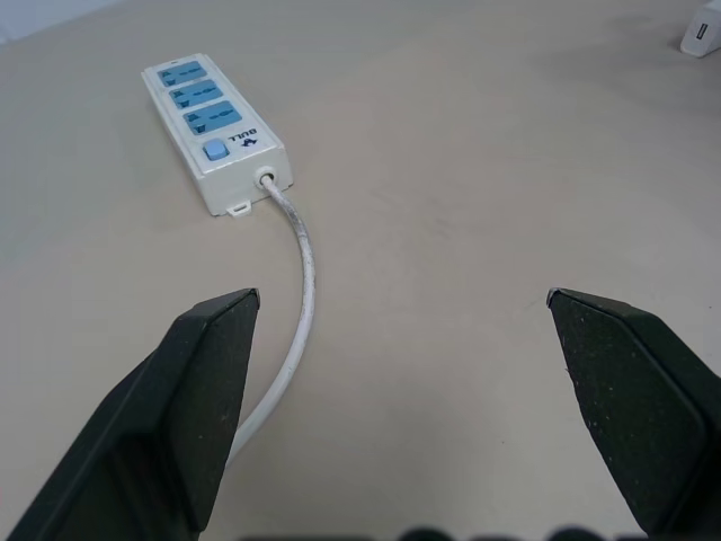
Prompt: From this vantage point, how far off is the spot at pixel (462, 171) (cm)?
Response: Roughly 27.0 centimeters

Prompt: Looking at this photo, would you say the spot at pixel (409, 362) is nearer to the camera than the spot at pixel (147, 168)?
Response: Yes

Prompt: Now find how far the spot at pixel (326, 367) is from the spot at pixel (409, 362). Answer in cm.
Response: Roughly 3.6 centimeters

Prompt: Hey, which is nearer the camera, the spot at pixel (623, 334) or the spot at pixel (130, 218)?
Response: The spot at pixel (623, 334)

Prompt: Identify the one closer to the camera: the spot at pixel (326, 487) or the spot at pixel (326, 367).
Response: The spot at pixel (326, 487)

Prompt: how far apart the spot at pixel (326, 487) and the spot at pixel (462, 171)
Answer in cm.
Response: Roughly 19.2 centimeters

